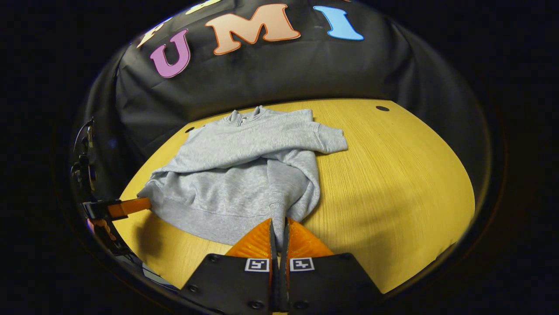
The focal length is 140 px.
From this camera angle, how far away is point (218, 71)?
0.448 m

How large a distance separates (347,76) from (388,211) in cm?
58.1

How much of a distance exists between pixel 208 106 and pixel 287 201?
0.658 m

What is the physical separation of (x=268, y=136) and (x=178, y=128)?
2.289ft

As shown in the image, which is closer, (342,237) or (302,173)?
(342,237)

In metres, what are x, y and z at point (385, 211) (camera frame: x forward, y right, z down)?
(0.145, 0.150, 0.079)

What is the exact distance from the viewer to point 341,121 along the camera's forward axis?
1.174ft

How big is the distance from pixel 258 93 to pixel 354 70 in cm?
43.6

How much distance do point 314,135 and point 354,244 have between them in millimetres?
228

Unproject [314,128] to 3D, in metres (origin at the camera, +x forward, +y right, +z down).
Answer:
(0.302, 0.079, -0.085)

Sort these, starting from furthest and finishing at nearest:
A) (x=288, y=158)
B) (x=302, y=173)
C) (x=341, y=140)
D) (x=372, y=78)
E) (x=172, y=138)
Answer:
(x=172, y=138)
(x=372, y=78)
(x=341, y=140)
(x=288, y=158)
(x=302, y=173)

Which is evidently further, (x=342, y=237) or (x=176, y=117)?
(x=176, y=117)

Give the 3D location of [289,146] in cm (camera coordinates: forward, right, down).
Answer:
(24.4, 1.7, -2.9)

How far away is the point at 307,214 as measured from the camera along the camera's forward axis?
0.164 metres

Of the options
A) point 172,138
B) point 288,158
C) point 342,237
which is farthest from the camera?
point 172,138

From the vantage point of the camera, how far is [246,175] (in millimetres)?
245

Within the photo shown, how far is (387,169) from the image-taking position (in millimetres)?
199

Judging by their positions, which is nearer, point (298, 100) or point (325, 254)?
point (325, 254)

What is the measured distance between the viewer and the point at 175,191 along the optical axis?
0.752 ft

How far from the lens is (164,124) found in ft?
1.950

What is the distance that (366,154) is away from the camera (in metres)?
0.238

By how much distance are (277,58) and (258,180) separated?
536mm

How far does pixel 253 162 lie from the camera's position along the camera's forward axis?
26.8 cm
